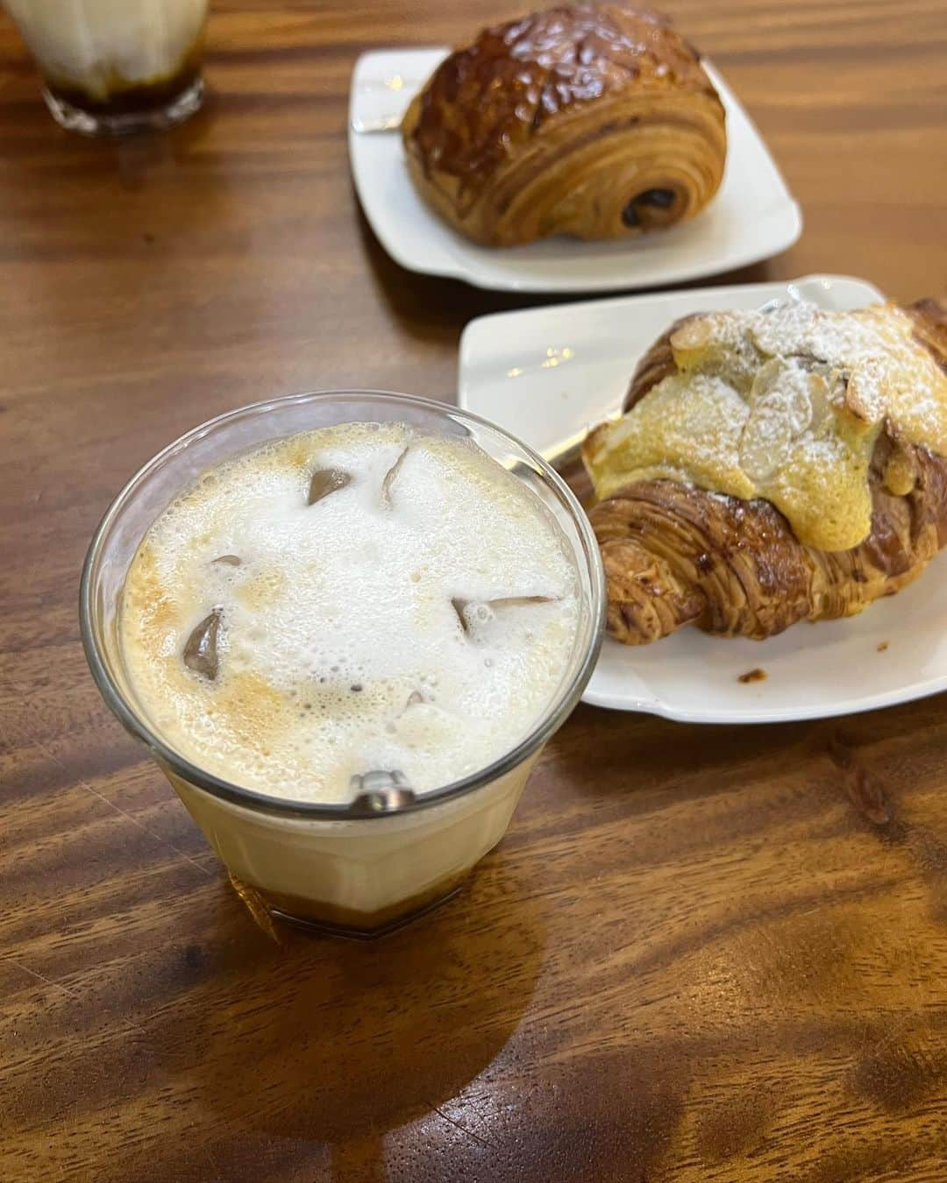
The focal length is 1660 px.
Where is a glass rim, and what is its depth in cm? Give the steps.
Position in the image: (338, 808)
Edges: (83, 641), (601, 620)
Size in the image = √((601 - 83)² + (641 - 620)²) = 518 px
True size ≈ 9.1 cm
Depth = focal length × true size / size in the image = 1660 × 9.1 / 518 = 29.2 cm
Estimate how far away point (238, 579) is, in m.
0.32
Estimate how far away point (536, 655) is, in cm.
30.9
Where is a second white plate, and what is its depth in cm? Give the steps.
Position in the image: (561, 260)
Edges: (352, 172), (792, 243)
Size in the image = √((792 - 352)² + (243 - 172)²) = 446 px
True size ≈ 13.6 cm
Depth = focal length × true size / size in the image = 1660 × 13.6 / 446 = 50.6 cm
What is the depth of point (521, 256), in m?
0.50
